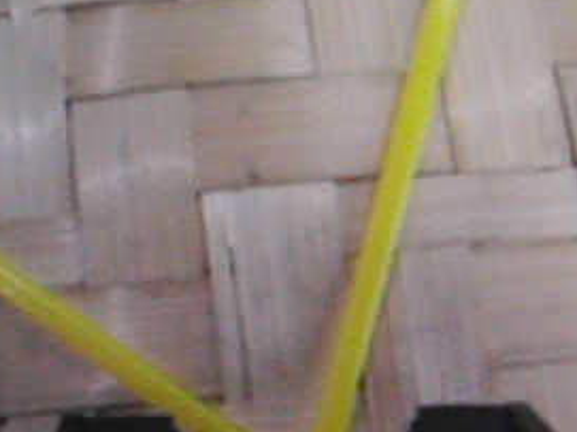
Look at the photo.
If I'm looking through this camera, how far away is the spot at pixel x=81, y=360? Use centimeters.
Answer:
13.5
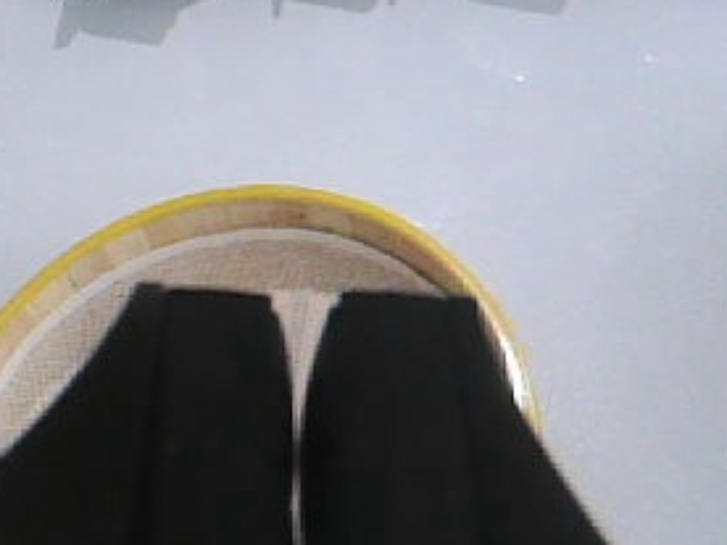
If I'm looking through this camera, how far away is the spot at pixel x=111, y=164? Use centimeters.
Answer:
62.9
